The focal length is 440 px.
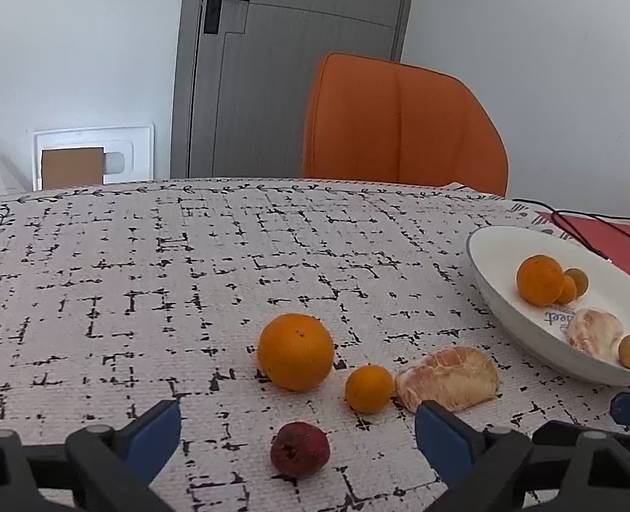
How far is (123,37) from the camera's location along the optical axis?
4.322 ft

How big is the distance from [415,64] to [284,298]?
1606 mm

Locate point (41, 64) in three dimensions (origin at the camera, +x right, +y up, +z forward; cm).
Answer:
(-96.1, 71.5, 124.1)

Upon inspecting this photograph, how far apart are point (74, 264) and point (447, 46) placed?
1.522 metres

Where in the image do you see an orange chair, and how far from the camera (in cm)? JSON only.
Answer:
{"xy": [402, 127], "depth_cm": 84.0}

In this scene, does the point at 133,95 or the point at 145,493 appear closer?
the point at 145,493

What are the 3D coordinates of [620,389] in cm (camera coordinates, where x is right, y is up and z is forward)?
(22.5, -9.0, 25.3)

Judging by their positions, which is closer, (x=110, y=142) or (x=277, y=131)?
(x=110, y=142)

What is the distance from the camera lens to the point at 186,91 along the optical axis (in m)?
1.490

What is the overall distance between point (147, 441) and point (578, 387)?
269 millimetres

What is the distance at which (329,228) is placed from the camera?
39.2 cm

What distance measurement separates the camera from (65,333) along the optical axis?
0.218 metres

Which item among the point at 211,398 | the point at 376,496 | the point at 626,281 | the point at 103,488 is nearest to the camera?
the point at 103,488

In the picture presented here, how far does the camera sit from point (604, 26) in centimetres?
81.5

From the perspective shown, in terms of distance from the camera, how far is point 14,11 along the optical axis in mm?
1103

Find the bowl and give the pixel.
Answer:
[500, 287]

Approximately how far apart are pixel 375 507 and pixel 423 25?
5.757 feet

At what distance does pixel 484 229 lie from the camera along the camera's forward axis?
0.359 m

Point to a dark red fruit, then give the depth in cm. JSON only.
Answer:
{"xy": [299, 449], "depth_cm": 16.6}

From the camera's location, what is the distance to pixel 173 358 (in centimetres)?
21.7
